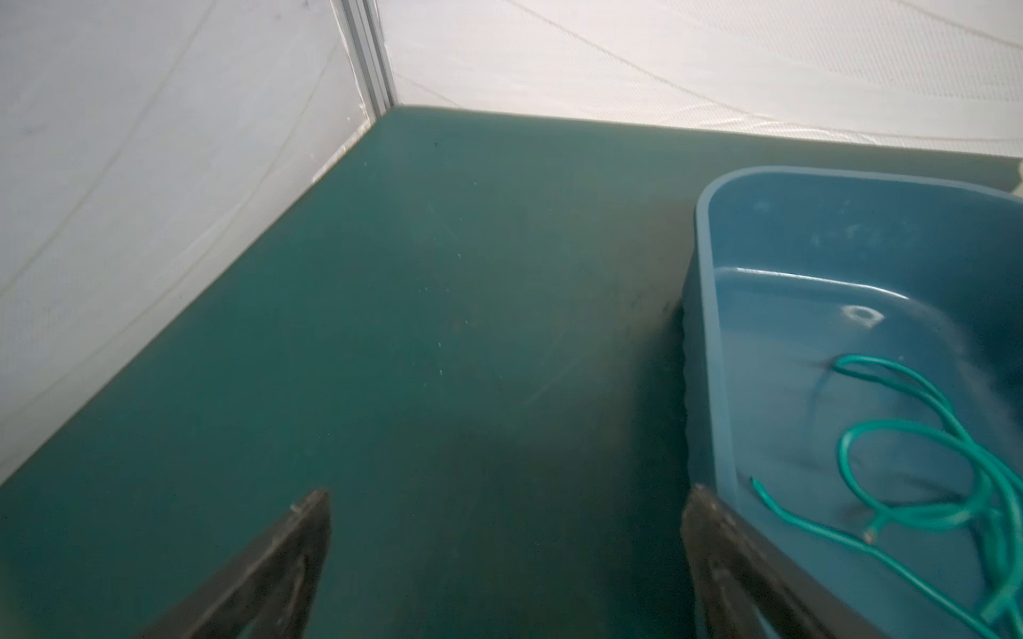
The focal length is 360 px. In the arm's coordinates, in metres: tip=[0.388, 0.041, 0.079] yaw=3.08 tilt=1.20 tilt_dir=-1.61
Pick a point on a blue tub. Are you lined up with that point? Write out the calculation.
Blue tub: pixel (839, 262)
Spot straight below the gripper: (509, 563)
Offset right in the picture: about 0.199 m
Offset up in the picture: about 0.134 m
Picture right, in the arm's axes = (cos(yaw), sin(yaw)) = (cos(3.08), sin(3.08)) = (-0.998, 0.062)
Picture up, in the arm's axes = (-sin(yaw), cos(yaw)) = (-0.062, -0.998)
Move = offset right * picture right + offset up * picture up = 0.199 * (-0.998, 0.062) + 0.134 * (-0.062, -0.998) = (-0.207, -0.121) m
Goal = tip + move = (0.388, 0.041) + (-0.207, -0.121) = (0.181, -0.080) m
Distance to move = sqrt((-0.207)^2 + (-0.121)^2) = 0.240 m
Lined up (within 0.02 m)? 0.240 >= 0.02, so no
